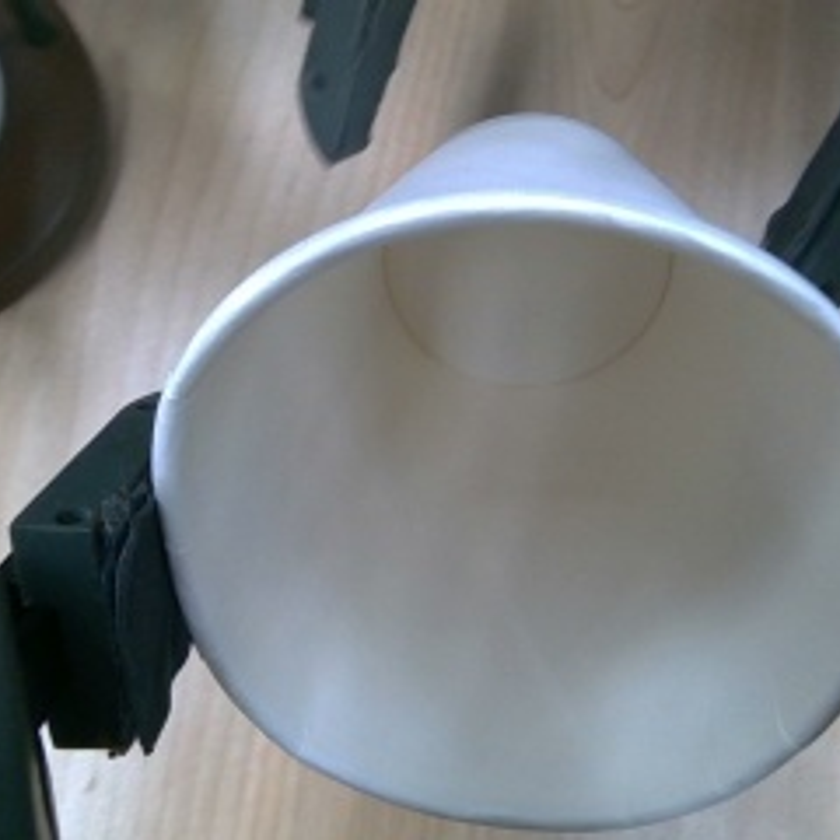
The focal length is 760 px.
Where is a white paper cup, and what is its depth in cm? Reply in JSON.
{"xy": [537, 481], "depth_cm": 10.9}
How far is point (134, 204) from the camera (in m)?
0.193
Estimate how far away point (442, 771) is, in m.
0.084
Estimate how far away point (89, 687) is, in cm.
6.9
